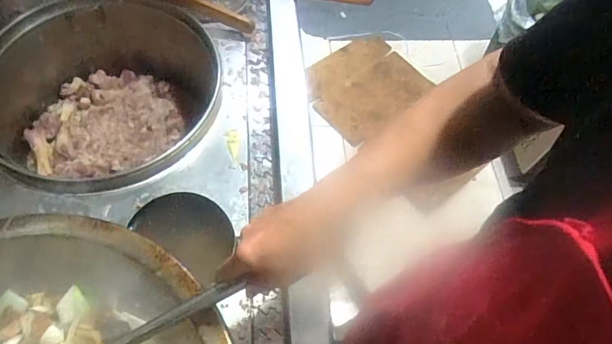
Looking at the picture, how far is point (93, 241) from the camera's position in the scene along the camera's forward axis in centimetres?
57.9

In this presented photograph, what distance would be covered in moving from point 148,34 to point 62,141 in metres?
0.330

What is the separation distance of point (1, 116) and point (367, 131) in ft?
4.030

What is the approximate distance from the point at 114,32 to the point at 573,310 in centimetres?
108.0

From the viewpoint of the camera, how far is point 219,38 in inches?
40.53

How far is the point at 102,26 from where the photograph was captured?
1077mm

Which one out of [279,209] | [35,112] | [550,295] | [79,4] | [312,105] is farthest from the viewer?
[312,105]

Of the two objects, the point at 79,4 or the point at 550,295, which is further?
the point at 79,4

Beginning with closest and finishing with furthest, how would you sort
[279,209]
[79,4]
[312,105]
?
[279,209]
[79,4]
[312,105]

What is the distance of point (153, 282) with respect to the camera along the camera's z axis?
58.3cm

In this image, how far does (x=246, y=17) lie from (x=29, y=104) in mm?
587

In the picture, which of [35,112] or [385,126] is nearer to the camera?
[35,112]

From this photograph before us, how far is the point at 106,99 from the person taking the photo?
3.877 ft

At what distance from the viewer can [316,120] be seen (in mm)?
1789

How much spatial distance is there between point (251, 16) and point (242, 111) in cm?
25.8

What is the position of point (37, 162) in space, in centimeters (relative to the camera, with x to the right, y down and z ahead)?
(-64.2, -2.4, 106.2)

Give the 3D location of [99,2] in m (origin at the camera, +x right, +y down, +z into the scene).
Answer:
(-0.475, -0.390, 1.019)

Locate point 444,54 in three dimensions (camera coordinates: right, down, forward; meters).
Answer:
(0.624, -0.537, 2.092)

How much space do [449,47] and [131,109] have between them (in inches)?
57.62

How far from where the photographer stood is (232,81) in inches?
38.79

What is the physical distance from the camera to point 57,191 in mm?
837

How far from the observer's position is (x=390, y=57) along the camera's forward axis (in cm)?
196.0

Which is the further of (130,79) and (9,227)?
(130,79)
